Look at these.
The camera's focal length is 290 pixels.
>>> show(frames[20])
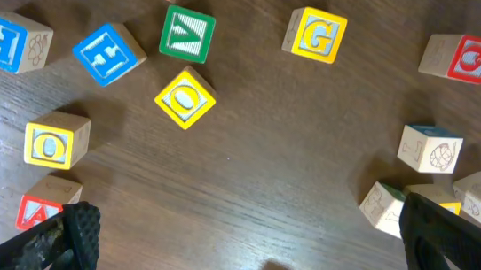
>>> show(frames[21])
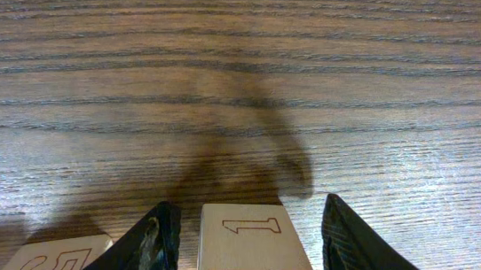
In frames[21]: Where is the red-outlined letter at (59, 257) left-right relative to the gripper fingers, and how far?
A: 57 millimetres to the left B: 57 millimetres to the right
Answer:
A
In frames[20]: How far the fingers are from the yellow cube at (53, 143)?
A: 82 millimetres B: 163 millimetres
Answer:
B
